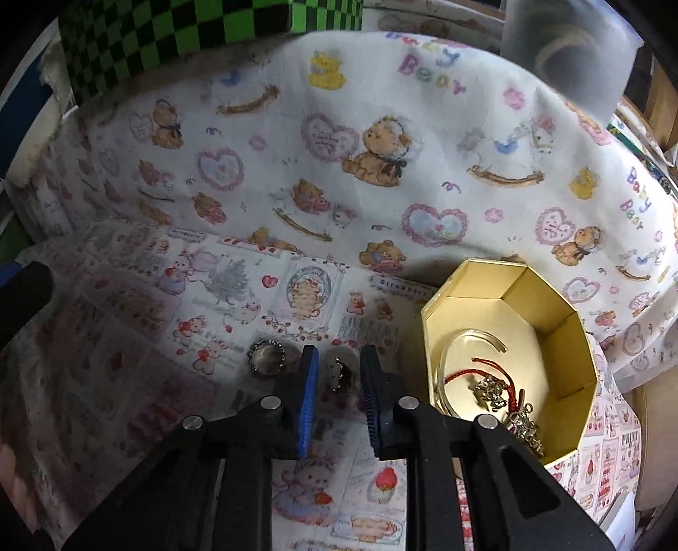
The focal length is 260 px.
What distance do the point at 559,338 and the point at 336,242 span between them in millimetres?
169

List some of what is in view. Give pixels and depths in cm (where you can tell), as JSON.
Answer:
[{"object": "clear plastic container", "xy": [568, 51]}, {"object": "small ring", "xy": [336, 373]}, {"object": "clear bangle", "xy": [479, 336]}, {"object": "red cord", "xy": [499, 369]}, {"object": "teddy-bear print cloth", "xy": [381, 148], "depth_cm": 10.5}, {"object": "gold octagonal box", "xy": [546, 296], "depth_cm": 13.1}]

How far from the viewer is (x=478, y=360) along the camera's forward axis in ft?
0.443

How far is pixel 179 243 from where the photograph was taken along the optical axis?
6.95 inches

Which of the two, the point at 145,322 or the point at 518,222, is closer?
the point at 518,222

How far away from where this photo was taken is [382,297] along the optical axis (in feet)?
0.528

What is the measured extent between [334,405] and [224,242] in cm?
13.9

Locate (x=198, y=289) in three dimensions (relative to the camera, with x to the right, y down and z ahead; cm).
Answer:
(-9.4, 0.3, 15.6)

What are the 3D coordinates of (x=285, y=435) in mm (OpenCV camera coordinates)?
(-15, 43, 64)

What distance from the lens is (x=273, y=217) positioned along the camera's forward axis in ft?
0.524

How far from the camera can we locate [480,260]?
0.132 m

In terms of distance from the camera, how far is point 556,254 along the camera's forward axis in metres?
0.117

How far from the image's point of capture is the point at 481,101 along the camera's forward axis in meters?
0.073

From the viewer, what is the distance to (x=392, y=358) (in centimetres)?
13.9

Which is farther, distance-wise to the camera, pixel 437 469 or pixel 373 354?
pixel 373 354

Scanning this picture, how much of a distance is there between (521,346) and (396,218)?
12.1 centimetres

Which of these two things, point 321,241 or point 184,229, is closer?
point 321,241

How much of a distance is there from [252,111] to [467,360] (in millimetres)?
179
